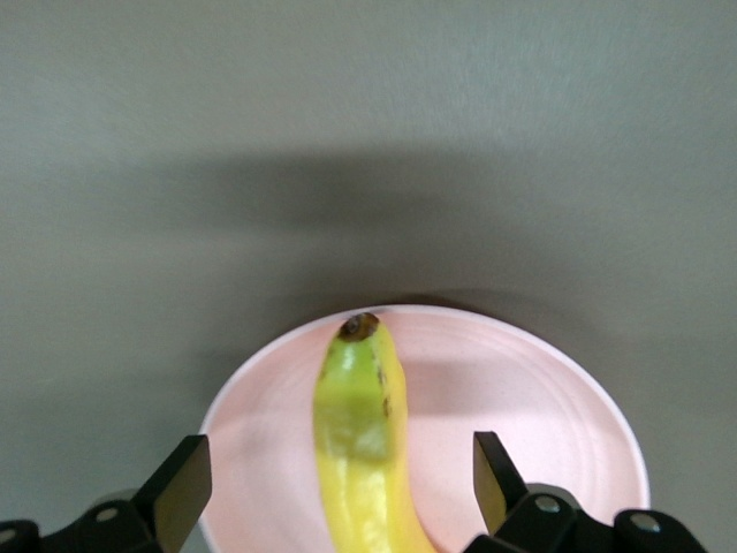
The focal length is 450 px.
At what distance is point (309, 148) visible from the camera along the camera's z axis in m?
0.182

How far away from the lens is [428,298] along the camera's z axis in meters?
0.196

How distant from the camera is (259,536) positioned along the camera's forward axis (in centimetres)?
23.2

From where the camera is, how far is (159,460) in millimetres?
239

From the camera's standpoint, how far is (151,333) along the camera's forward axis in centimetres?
21.6

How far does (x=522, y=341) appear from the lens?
7.22 inches

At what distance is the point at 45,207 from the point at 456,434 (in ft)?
0.713

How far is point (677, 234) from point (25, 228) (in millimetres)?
285

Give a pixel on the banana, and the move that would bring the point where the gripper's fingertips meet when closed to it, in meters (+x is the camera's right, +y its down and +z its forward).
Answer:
(363, 461), offset (0.008, 0.014, 0.015)

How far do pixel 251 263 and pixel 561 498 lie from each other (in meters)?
0.149

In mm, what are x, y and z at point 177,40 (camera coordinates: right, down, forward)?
(-76, -94, 174)

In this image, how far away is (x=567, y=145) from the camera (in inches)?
6.75

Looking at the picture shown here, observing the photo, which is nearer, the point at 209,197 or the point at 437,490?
the point at 209,197

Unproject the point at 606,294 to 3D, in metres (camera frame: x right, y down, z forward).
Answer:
(0.099, 0.007, 0.187)

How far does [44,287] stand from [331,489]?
167 millimetres

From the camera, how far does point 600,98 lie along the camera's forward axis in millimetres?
165

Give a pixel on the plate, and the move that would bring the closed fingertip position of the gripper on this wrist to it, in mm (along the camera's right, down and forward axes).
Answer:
[554, 404], offset (92, -4, 33)

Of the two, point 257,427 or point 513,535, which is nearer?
point 513,535

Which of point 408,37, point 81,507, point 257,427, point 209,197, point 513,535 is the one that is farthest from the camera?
point 81,507
